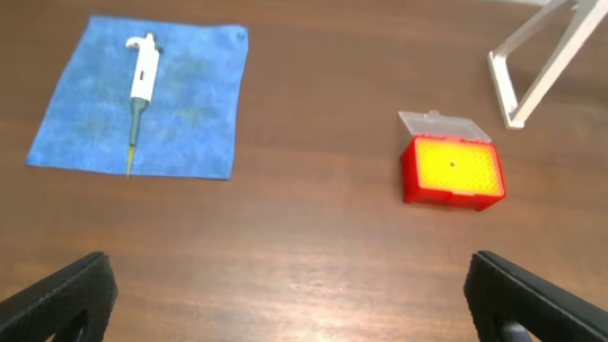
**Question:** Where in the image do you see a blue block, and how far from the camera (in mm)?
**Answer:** There isn't a blue block in this view.

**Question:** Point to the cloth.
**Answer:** (193,105)

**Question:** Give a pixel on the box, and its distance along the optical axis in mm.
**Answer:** (452,171), 502 millimeters

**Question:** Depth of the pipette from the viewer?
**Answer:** about 591 millimeters

